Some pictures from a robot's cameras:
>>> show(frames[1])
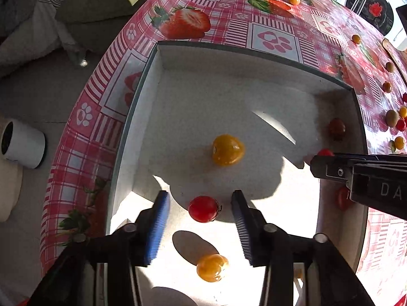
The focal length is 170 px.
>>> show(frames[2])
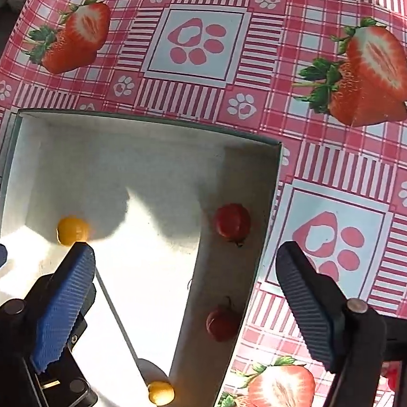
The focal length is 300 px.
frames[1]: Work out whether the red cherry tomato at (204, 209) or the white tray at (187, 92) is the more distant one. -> The white tray
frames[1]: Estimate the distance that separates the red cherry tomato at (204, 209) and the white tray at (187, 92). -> 10.4cm
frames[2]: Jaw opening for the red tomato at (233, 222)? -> 2.3cm
